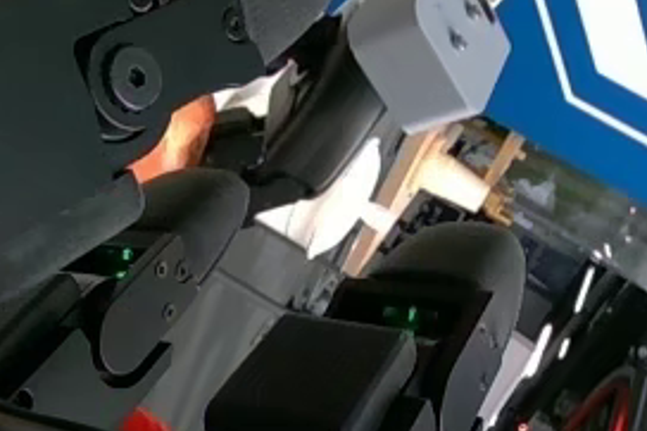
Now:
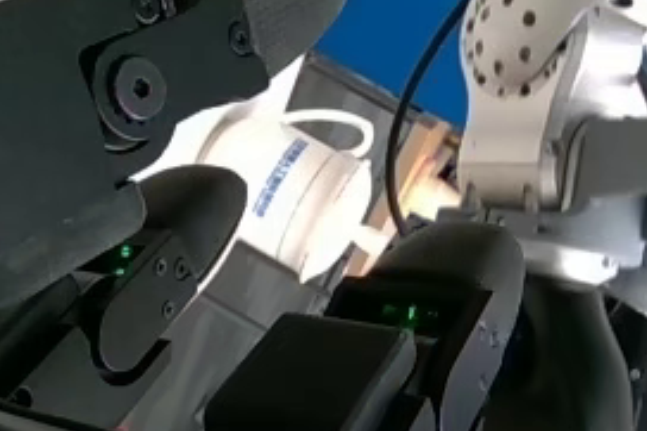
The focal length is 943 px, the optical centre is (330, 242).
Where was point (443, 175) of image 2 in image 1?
[454, 151]
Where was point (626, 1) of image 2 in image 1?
moved
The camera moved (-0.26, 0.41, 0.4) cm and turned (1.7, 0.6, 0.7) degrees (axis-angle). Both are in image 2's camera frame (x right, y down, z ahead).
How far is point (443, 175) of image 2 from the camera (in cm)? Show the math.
In image 1: (454, 151)
Lens distortion: small
Without the rotation = (454, 151) rotated by (-1.7, -0.6, -0.7) degrees = (443, 178)
Shift in y = 178 - 175 = 3 px, too small to triangulate
Estimated depth ~ 148.0 cm
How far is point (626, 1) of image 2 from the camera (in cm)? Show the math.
In image 1: it moved, so can't triangulate
Estimated depth ~ 35.5 cm
